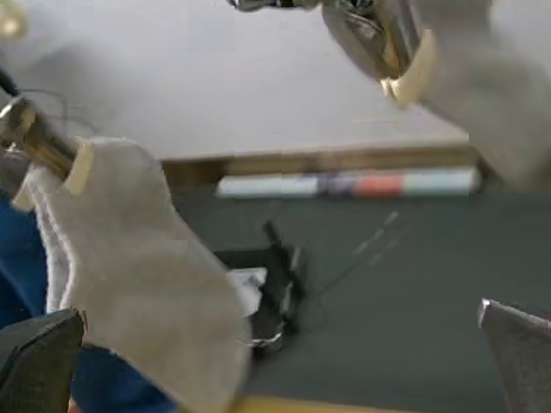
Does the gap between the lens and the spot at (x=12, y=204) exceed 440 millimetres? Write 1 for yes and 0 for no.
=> 0
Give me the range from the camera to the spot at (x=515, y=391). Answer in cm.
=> 9.6 centimetres
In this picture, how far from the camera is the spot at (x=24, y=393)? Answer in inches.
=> 2.9 inches
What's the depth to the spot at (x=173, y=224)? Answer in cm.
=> 31.8 centimetres
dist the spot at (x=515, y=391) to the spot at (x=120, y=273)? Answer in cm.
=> 21.3 centimetres
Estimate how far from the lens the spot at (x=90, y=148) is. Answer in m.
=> 0.262 metres
